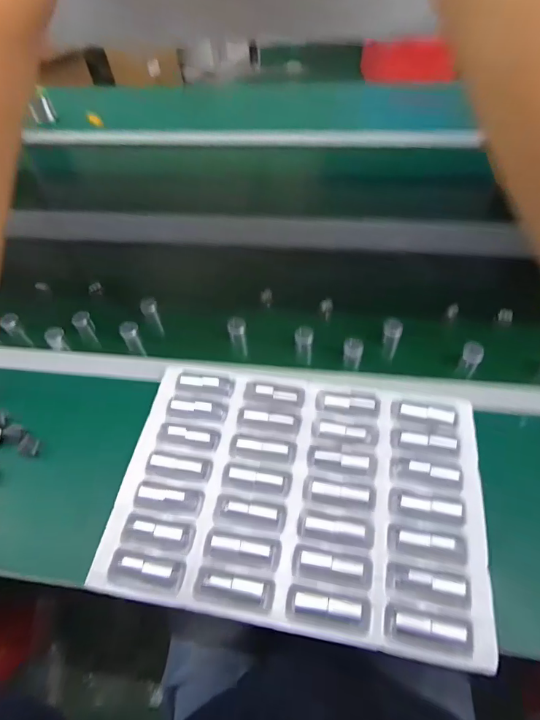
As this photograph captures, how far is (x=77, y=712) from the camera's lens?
96.0cm

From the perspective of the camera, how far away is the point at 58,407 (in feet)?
2.087

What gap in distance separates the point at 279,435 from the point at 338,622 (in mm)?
230

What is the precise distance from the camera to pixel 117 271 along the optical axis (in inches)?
31.04

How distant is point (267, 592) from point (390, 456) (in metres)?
0.230

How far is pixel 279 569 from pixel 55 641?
0.857m

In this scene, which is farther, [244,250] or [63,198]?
[63,198]

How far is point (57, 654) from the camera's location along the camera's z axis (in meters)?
1.020

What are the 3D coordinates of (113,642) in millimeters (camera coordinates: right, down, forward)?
(-374, 676, 1015)

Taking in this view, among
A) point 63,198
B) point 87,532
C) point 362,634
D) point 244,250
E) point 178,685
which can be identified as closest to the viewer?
point 362,634

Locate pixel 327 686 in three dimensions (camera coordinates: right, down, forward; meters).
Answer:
(0.068, 0.387, 0.503)

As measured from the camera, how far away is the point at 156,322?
778mm

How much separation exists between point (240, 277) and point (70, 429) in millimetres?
379

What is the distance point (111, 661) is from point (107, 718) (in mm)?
110

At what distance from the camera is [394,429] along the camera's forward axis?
0.591m

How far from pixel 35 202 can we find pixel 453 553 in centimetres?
135.5

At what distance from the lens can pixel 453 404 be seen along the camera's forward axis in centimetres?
61.4

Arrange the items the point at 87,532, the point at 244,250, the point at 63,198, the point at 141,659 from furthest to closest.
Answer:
1. the point at 63,198
2. the point at 141,659
3. the point at 244,250
4. the point at 87,532

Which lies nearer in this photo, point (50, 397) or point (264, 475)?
point (264, 475)

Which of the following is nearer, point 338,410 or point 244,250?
point 338,410

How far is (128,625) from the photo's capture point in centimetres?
103.1

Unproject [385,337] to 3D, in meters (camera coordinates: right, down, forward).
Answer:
(0.189, -0.036, 0.695)

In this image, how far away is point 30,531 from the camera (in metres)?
0.601
